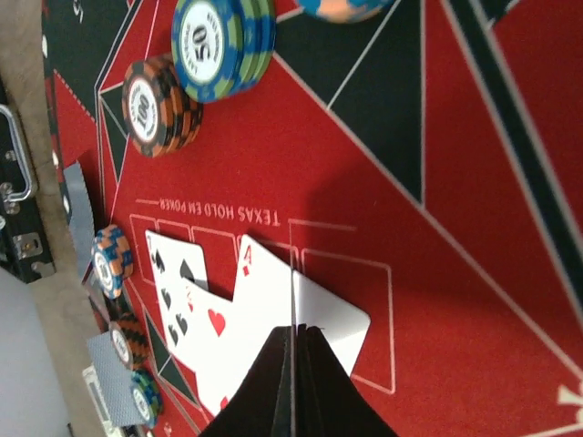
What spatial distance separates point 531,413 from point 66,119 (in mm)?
321

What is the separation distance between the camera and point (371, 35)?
0.093 metres

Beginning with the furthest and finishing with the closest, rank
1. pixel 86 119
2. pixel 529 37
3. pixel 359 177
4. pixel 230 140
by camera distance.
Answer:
1. pixel 86 119
2. pixel 230 140
3. pixel 359 177
4. pixel 529 37

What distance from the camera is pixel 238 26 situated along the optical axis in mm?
113

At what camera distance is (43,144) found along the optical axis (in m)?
0.343

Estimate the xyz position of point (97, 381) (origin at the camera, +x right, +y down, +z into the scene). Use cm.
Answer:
(-18.5, 15.7, 33.9)

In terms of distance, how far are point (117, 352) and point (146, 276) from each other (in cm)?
8.8

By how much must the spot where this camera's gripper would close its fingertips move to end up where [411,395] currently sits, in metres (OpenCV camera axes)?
(0.037, 0.021, 0.016)

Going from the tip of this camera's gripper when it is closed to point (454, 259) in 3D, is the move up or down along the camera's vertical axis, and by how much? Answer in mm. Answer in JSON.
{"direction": "up", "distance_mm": 24}

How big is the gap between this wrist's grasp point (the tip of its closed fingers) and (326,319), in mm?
33

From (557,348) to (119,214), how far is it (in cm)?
24.1

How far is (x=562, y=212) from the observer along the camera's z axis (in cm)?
7.3

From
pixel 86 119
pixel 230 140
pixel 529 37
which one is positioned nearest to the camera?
pixel 529 37

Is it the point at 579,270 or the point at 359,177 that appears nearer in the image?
the point at 579,270

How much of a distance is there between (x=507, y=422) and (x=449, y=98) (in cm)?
8.4

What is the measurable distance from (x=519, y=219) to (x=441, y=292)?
2.8 cm

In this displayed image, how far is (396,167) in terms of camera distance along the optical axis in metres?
0.096

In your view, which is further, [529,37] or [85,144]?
[85,144]

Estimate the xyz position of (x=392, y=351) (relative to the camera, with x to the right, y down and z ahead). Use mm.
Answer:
(32, 42, 112)

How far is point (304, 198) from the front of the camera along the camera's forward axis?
0.400ft

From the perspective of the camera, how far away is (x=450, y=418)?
103 mm

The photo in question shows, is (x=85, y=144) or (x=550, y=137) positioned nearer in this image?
(x=550, y=137)

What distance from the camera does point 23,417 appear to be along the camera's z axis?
2.147 feet

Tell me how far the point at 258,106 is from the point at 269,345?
0.275ft

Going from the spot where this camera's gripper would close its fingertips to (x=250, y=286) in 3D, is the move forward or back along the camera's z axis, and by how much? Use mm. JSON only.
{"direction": "forward", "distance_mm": 58}

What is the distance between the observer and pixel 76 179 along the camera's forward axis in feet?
0.874

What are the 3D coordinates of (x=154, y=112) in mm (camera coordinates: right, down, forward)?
(-56, -44, 145)
